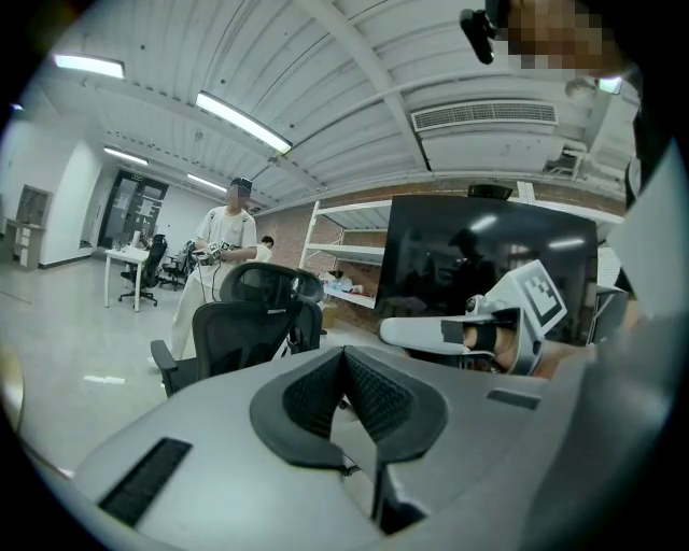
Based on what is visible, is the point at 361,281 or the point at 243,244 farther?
the point at 361,281

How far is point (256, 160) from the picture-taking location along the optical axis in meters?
2.526

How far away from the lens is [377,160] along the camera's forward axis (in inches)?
83.25

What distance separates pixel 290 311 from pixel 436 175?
2.063 m

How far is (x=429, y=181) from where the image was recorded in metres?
1.738

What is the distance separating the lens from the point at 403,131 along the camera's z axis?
1271 mm

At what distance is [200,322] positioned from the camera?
1.202 feet

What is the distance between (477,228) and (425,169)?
1539mm

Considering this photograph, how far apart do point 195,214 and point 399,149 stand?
213.11 inches

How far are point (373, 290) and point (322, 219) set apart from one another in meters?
1.623

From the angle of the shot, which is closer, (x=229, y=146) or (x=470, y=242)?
(x=470, y=242)

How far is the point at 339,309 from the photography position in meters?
2.181

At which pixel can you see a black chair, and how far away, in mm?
(242, 322), 493 mm

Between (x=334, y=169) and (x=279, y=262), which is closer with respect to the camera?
(x=334, y=169)

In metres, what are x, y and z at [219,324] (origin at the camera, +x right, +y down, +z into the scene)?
(-0.375, 0.166, 0.416)

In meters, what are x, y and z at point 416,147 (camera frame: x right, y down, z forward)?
(0.811, -1.337, 1.429)

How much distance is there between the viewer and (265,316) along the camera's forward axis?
1.849 ft

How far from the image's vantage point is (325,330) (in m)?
1.444
